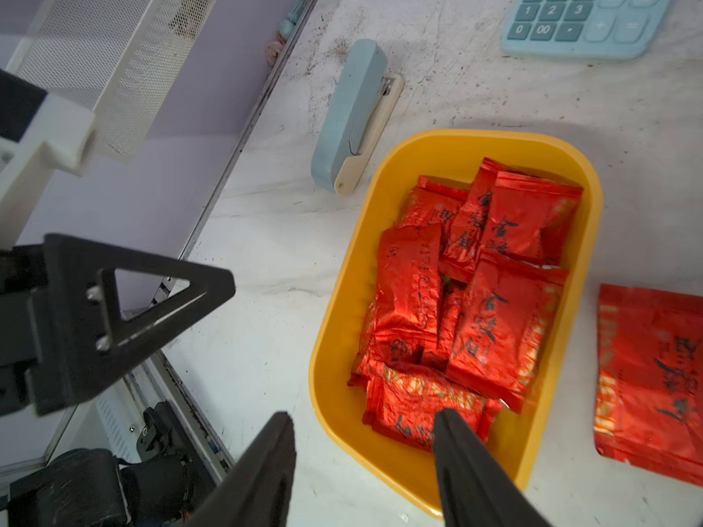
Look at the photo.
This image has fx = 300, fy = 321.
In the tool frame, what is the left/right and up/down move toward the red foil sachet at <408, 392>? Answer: right by 0.035 m; down by 0.098 m
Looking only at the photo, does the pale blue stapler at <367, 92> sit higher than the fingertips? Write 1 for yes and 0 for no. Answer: 1
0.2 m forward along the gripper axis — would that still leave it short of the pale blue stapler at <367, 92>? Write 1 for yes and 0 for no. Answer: 1
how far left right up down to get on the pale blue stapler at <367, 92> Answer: right by 0.004 m; up by 0.094 m
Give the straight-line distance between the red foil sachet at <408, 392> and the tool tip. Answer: 0.142 m
